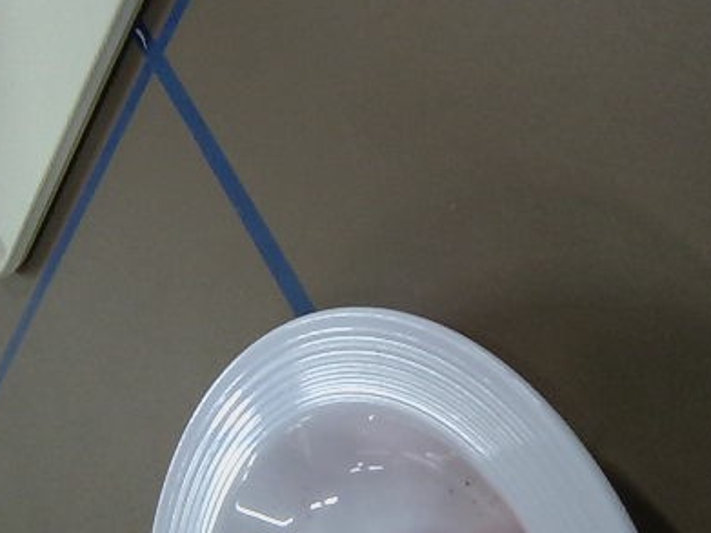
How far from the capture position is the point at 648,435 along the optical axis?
0.217m

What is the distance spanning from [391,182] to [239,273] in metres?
0.092

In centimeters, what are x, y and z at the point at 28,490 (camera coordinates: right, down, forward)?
(-18.2, 12.6, 48.8)

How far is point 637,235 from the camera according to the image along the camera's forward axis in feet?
0.736

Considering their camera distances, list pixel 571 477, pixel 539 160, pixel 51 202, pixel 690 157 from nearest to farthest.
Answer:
pixel 571 477, pixel 690 157, pixel 539 160, pixel 51 202

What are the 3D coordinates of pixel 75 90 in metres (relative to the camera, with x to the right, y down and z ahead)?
(-0.149, -0.094, 0.474)

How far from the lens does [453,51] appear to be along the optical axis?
0.280m

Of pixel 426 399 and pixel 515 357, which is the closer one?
pixel 426 399

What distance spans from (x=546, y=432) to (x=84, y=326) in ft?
1.033

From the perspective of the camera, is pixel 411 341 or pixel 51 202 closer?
pixel 411 341

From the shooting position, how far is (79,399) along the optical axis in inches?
17.76

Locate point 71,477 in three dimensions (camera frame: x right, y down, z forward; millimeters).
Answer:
(-147, 110, 452)

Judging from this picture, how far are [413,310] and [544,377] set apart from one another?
2.25 inches

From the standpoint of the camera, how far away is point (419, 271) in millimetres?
283

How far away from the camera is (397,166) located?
0.966ft

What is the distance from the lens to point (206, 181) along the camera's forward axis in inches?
14.97

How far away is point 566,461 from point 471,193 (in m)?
0.103

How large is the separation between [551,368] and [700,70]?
0.092m

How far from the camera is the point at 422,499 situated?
9.97 inches

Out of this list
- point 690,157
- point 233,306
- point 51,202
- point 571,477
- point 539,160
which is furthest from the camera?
point 51,202

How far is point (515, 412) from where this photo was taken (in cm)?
20.5

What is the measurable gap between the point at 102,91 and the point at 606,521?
0.361 m

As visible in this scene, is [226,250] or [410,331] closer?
[410,331]
